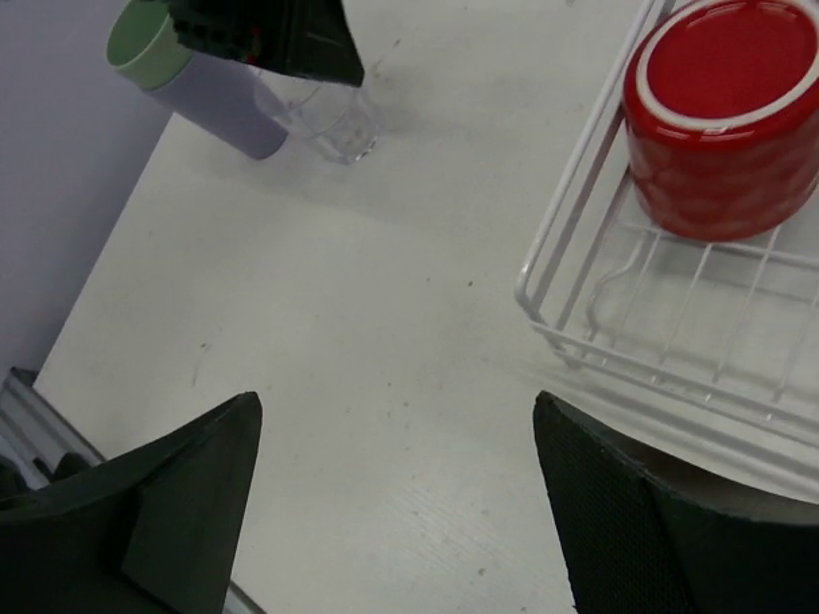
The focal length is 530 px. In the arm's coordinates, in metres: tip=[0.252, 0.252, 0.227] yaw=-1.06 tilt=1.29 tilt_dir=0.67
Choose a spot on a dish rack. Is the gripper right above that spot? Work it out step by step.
Dish rack: at (703, 326)
Spot straight below the gripper: (564, 471)
Offset right in the picture ≈ 0.090 m
Offset up in the picture ≈ 0.078 m
Picture right, in the arm's axes = (cos(yaw), sin(yaw)) = (cos(-1.06), sin(-1.06)) = (0.489, -0.872)
Picture up, in the arm's axes = (-sin(yaw), cos(yaw)) = (0.872, 0.489)
Move = offset right × picture right + offset up × picture up = 0.090 × (0.489, -0.872) + 0.078 × (0.872, 0.489) = (0.112, -0.040) m
Target = tip + move = (0.252, 0.252) + (0.112, -0.040) = (0.364, 0.212) m
Distance to move = √(0.112² + (-0.040)²) = 0.119 m
Lined up (within 0.02 m)? 0.119 ≥ 0.02, so no
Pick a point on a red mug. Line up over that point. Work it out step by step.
Red mug: at (721, 84)
Spot straight below the gripper: (564, 471)
Offset right in the picture ≈ 0.109 m
Offset up in the picture ≈ 0.136 m
Picture right, in the arm's axes = (cos(yaw), sin(yaw)) = (cos(-1.06), sin(-1.06)) = (0.489, -0.872)
Picture up, in the arm's axes = (-sin(yaw), cos(yaw)) = (0.872, 0.489)
Move = offset right × picture right + offset up × picture up = 0.109 × (0.489, -0.872) + 0.136 × (0.872, 0.489) = (0.172, -0.029) m
Target = tip + move = (0.252, 0.252) + (0.172, -0.029) = (0.424, 0.223) m
Distance to move = √(0.172² + (-0.029)²) = 0.174 m
Lined up before moving (within 0.02 m)? 0.174 ≥ 0.02, so no
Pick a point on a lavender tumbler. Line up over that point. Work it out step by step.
Lavender tumbler: at (209, 90)
Spot straight below the gripper: (564, 471)
Offset right in the picture ≈ -0.242 m
Offset up in the picture ≈ 0.323 m
Picture right, in the arm's axes = (cos(yaw), sin(yaw)) = (cos(-1.06), sin(-1.06)) = (0.489, -0.872)
Picture up, in the arm's axes = (-sin(yaw), cos(yaw)) = (0.872, 0.489)
Move = offset right × picture right + offset up × picture up = -0.242 × (0.489, -0.872) + 0.323 × (0.872, 0.489) = (0.163, 0.369) m
Target = tip + move = (0.252, 0.252) + (0.163, 0.369) = (0.415, 0.621) m
Distance to move = √(0.163² + 0.369²) = 0.403 m
Lined up before moving (within 0.02 m)? 0.403 ≥ 0.02, so no
